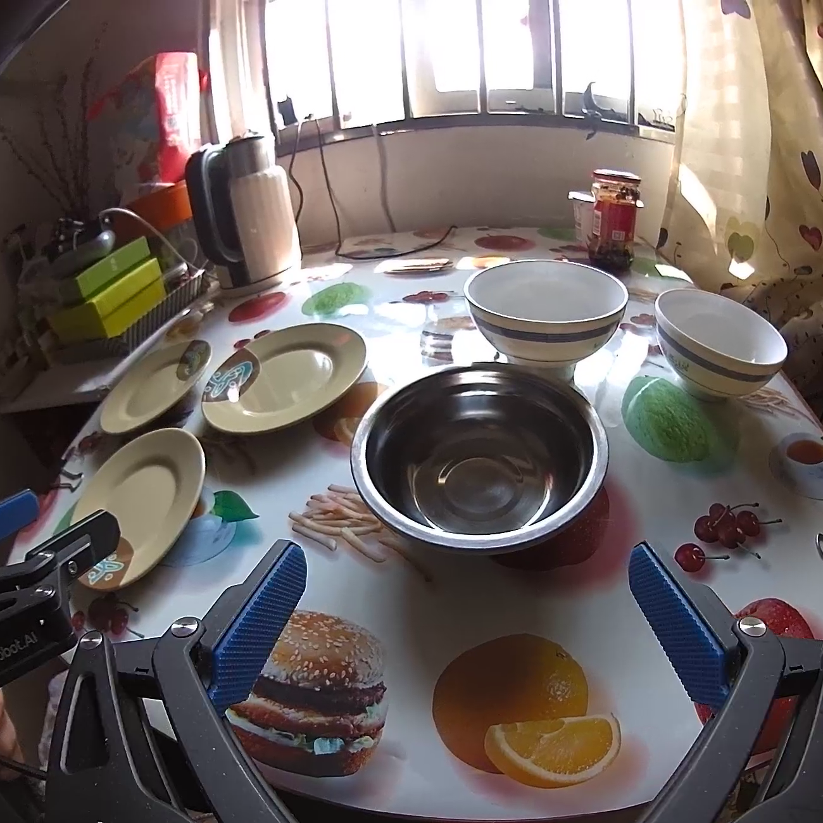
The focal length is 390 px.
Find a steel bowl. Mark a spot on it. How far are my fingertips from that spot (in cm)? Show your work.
Where the fingertips would meet: pixel (468, 538), depth ≈ 12.9 cm
Steel bowl: pixel (484, 458), depth ≈ 23.2 cm
Forward = object depth − fingertip depth = 23.2 − 12.9 = 10.3 cm
Right of the fingertips ≈ 1.1 cm
Down from the fingertips ≈ -2.0 cm
Straight-line distance = √(forward² + right² + down²) = √(10.3² + 1.1² + (-2.0)²) = 10.5 cm
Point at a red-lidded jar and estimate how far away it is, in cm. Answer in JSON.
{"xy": [615, 190], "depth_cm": 39.7}
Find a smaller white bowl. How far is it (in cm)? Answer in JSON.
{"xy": [737, 344], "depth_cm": 25.7}
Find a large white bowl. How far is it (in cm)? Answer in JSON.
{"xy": [565, 292], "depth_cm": 27.8}
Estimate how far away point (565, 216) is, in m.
0.645
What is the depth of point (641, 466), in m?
0.222
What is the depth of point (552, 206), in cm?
63.6
